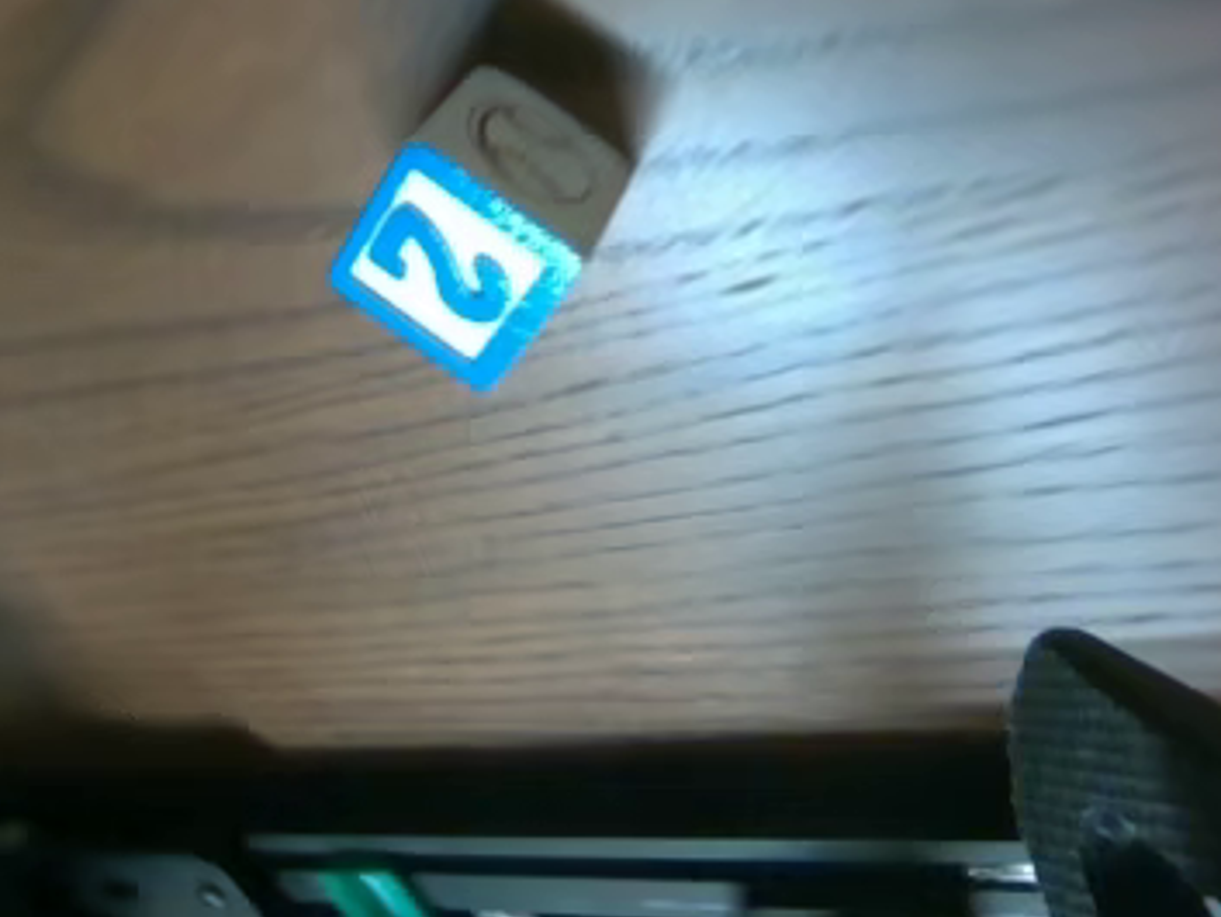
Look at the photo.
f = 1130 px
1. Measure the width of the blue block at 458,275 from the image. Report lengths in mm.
29
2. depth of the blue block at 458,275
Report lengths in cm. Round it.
16
